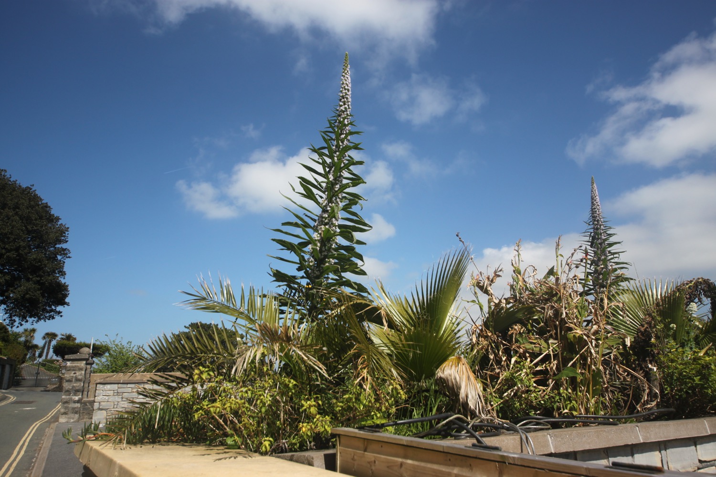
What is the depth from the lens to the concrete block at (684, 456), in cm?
396.9
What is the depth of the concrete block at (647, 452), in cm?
371.9
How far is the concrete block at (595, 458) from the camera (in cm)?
342.6
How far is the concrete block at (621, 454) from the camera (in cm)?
356.2
